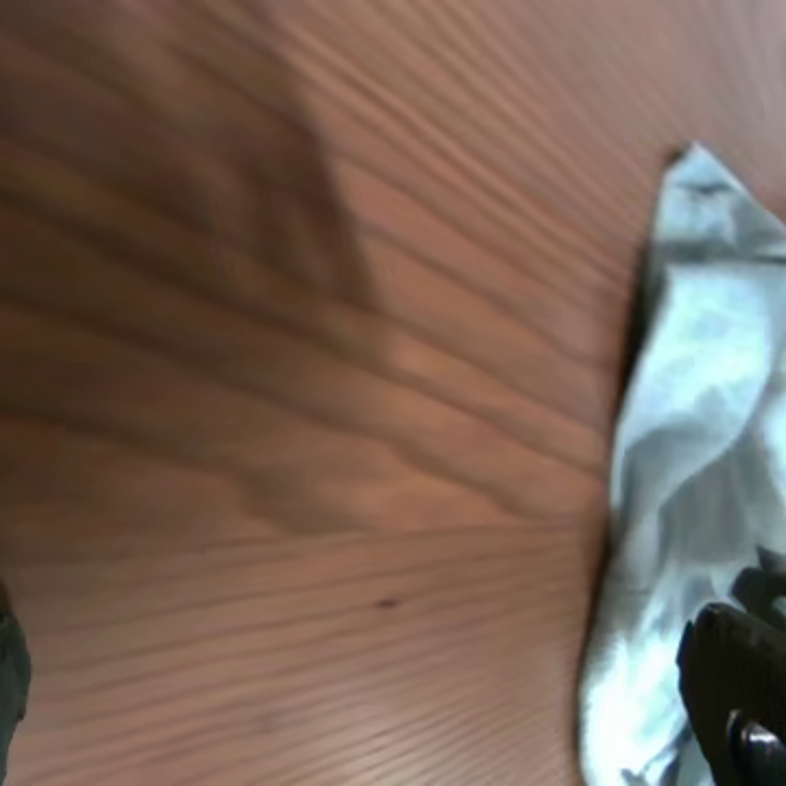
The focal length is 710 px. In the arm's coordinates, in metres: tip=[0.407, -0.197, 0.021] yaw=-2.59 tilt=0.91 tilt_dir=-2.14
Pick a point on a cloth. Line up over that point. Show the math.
Cloth: pixel (691, 470)
Spot straight below the gripper: (180, 578)
Gap right in the image ≈ 0.215 m
Gap up in the image ≈ -0.011 m, after correcting for the viewing angle (in raw pixels, the point is above the landing spot)
Image right, in the arm's axes = (cos(yaw), sin(yaw)) = (cos(-2.59), sin(-2.59)) = (-0.852, -0.524)
Image up, in the arm's axes = (-sin(yaw), cos(yaw)) = (0.524, -0.852)
Move = gap right × image right + gap up × image up = 0.215 × (-0.852, -0.524) + (-0.011) × (0.524, -0.852) = (-0.189, -0.103) m
New position = tip + move = (0.407, -0.197) + (-0.189, -0.103) = (0.218, -0.300) m
Distance to move = √((-0.189)² + (-0.103)²) = 0.215 m
Lined up before moving (within 0.02 m)? 0.215 ≥ 0.02, so no
